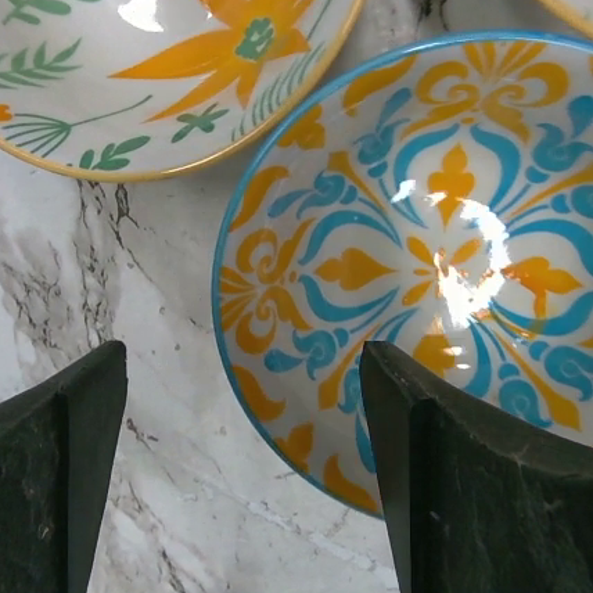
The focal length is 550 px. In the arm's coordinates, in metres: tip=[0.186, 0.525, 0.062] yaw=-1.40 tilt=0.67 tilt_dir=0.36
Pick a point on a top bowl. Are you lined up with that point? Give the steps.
Top bowl: at (104, 63)
Spot straight below the gripper: (243, 347)
Gap right in the image ≈ -0.045 m
Gap up in the image ≈ 0.078 m
Image right, in the arm's axes = (cos(yaw), sin(yaw)) = (cos(-1.40), sin(-1.40)) = (0.170, -0.985)
Image up, in the arm's axes = (-sin(yaw), cos(yaw)) = (0.985, 0.170)
Move = gap right × image right + gap up × image up = -0.045 × (0.170, -0.985) + 0.078 × (0.985, 0.170) = (0.069, 0.058) m
Goal = tip + move = (0.186, 0.525) + (0.069, 0.058) = (0.255, 0.583) m
Distance to move = √(0.069² + 0.058²) = 0.090 m
Lined up (within 0.02 m)? 0.090 ≥ 0.02, so no
